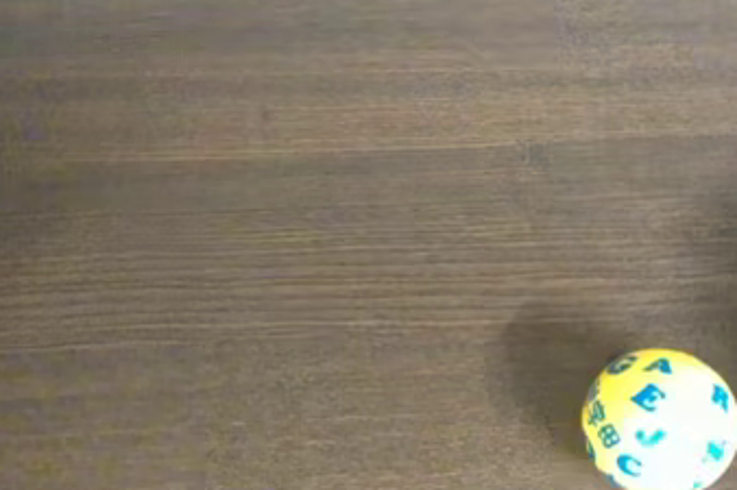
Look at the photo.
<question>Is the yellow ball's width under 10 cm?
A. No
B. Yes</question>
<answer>B. Yes</answer>
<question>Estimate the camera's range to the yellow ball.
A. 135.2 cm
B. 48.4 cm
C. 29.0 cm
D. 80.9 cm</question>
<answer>C. 29.0 cm</answer>
